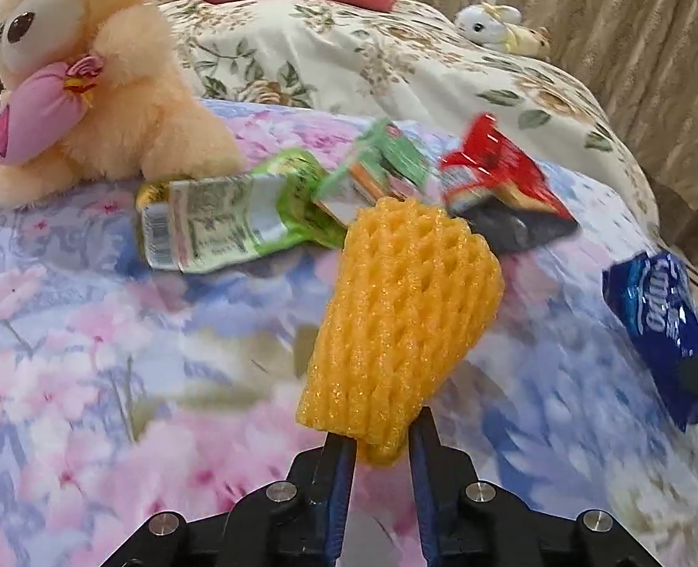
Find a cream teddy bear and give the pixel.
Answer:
(81,69)

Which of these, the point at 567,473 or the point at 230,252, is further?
the point at 230,252

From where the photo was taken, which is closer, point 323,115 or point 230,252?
point 230,252

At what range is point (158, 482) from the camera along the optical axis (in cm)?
11.1

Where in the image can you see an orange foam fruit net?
(403,309)

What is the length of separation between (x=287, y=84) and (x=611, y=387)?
0.797m

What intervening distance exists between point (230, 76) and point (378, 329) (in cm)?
88.9

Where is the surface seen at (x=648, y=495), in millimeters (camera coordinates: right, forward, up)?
(146, 127, -101)

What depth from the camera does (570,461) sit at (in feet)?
0.455

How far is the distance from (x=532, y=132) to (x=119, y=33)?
66.0 cm

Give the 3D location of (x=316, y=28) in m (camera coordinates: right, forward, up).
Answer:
(-0.080, 0.706, 0.550)

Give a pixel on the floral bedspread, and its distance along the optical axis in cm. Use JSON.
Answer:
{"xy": [48, 360], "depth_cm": 13.4}

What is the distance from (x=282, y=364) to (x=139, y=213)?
96 mm

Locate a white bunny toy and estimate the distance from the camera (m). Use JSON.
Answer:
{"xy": [488, 21], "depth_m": 0.818}

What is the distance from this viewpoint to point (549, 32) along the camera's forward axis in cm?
125.9

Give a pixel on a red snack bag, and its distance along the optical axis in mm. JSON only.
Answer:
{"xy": [498, 177], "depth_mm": 174}

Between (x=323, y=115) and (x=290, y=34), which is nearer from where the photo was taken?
(x=323, y=115)

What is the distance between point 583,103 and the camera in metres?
0.671

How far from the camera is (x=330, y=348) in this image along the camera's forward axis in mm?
101

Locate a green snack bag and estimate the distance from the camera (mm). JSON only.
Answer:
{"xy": [220, 221], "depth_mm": 184}

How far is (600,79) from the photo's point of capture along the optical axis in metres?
1.288

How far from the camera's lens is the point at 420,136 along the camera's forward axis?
345 mm

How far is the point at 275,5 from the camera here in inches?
29.76
